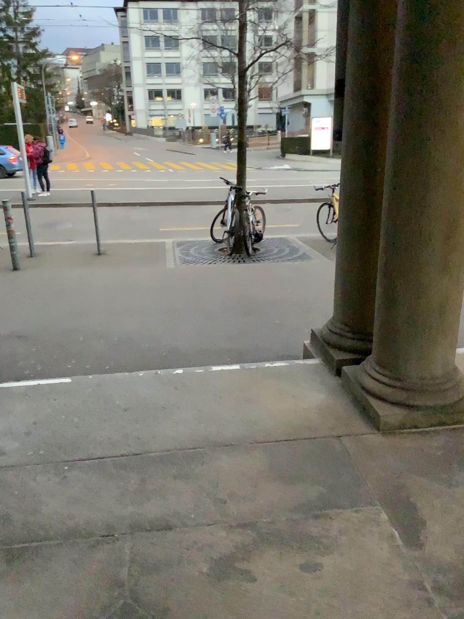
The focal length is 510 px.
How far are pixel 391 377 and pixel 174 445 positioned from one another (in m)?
1.17

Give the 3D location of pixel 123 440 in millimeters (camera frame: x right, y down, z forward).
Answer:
(-535, 682, 2549)

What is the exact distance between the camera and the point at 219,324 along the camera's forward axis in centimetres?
465

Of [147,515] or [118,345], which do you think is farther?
[118,345]

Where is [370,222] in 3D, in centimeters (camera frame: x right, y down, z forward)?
(84, -49, 311)

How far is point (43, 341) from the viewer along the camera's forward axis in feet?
14.1

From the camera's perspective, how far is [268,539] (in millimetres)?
1896

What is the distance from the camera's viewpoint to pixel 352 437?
254 centimetres

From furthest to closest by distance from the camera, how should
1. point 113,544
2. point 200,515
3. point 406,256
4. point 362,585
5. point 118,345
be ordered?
point 118,345 → point 406,256 → point 200,515 → point 113,544 → point 362,585

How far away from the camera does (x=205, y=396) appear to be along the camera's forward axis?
2.99 meters

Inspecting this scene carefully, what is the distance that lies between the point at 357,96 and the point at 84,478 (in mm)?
2448

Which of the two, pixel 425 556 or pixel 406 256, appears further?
pixel 406 256

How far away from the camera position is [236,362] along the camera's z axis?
3973 mm

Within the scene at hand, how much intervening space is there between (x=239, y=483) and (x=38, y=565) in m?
0.83

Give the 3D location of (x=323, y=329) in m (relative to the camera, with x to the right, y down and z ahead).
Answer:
(0.61, 0.17, 3.37)

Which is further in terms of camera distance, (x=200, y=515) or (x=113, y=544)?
(x=200, y=515)

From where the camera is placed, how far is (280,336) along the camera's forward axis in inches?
175

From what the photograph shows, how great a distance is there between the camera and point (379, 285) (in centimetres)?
260

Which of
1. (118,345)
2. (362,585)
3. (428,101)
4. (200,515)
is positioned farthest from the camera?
(118,345)

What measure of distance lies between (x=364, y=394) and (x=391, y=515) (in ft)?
2.56

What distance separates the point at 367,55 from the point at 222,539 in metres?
2.53

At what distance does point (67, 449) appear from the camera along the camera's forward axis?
8.10ft

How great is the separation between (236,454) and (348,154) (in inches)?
71.3
